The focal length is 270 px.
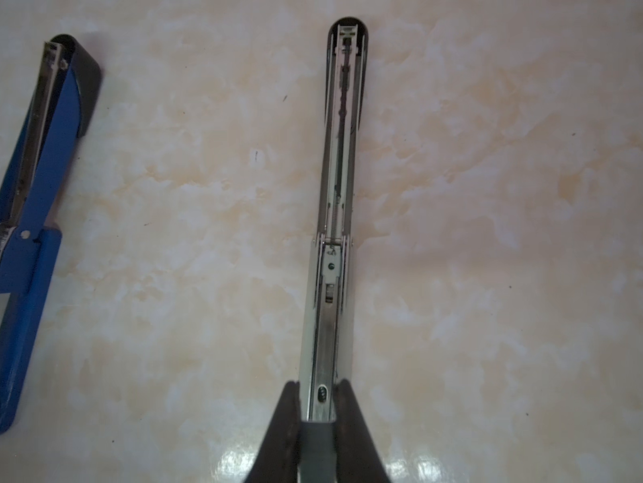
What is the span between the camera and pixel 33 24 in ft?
0.77

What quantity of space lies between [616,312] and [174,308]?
0.30 m

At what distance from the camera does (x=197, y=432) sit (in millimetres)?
190

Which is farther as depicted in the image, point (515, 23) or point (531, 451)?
point (515, 23)

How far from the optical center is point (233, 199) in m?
0.20

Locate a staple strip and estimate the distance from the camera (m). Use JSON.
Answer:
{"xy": [317, 447], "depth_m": 0.078}

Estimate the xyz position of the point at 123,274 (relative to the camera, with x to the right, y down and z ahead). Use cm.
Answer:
(-15.4, 2.4, 20.5)

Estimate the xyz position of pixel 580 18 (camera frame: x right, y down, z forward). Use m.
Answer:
(0.188, -0.152, 0.201)

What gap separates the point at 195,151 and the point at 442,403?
248 millimetres

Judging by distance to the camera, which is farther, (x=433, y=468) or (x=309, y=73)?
(x=309, y=73)

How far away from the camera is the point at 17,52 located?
0.765 ft

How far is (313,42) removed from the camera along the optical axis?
21.4 centimetres

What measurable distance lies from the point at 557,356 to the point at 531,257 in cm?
6.1

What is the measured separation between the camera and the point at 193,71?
21.9 centimetres

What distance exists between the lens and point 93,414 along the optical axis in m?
0.20

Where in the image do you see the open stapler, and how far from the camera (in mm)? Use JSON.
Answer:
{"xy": [338, 168], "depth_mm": 186}

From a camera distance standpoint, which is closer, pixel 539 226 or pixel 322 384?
pixel 322 384

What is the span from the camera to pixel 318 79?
0.21 m

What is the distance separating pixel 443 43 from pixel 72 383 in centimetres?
37.0
